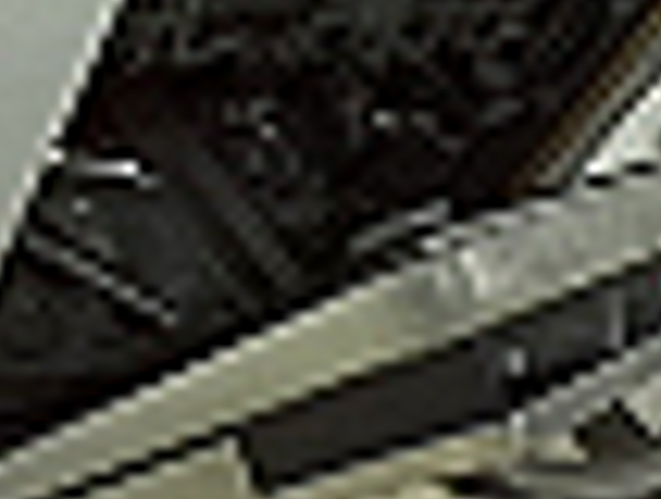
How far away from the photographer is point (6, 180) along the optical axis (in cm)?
53.4

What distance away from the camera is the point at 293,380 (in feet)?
1.592

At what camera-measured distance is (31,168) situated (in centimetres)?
53.8

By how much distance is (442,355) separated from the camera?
1.434 feet

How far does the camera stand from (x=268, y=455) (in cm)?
50.4

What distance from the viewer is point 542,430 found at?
0.438 m

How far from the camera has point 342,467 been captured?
0.478 m

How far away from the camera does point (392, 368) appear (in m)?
0.450
